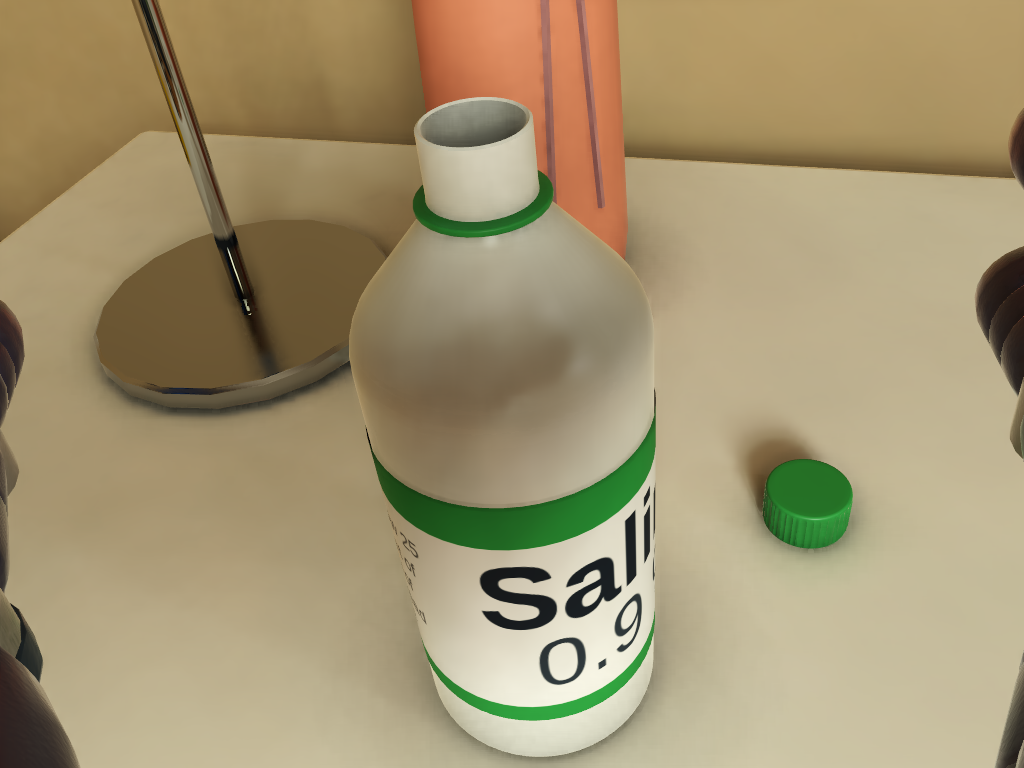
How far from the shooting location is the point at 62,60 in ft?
2.54

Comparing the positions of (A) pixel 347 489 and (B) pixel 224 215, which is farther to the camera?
(B) pixel 224 215

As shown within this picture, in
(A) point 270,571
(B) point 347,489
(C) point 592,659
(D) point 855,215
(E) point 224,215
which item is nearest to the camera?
(C) point 592,659

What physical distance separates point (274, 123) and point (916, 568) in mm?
605

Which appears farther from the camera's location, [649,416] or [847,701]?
[847,701]

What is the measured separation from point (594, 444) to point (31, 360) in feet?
1.21

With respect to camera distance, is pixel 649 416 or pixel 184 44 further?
pixel 184 44

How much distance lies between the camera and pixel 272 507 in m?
0.37

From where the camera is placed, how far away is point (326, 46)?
0.69 m

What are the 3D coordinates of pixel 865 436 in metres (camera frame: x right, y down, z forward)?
(0.140, 0.021, 0.372)

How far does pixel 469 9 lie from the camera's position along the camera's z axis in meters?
0.36

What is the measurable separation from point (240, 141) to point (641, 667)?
493 mm

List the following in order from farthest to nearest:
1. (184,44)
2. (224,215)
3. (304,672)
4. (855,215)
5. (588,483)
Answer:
(184,44) → (855,215) → (224,215) → (304,672) → (588,483)

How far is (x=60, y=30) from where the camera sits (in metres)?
0.76

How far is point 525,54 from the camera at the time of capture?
371 millimetres

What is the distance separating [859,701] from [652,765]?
0.221 feet

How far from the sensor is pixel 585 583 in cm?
23.1

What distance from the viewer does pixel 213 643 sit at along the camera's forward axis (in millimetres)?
326

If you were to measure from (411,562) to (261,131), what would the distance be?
0.60 meters

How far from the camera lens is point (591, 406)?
19.7 cm

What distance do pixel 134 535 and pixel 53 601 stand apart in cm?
3.7

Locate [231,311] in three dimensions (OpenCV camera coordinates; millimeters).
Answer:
(-138, -36, 461)

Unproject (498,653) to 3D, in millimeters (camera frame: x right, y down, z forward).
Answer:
(-4, 71, 246)
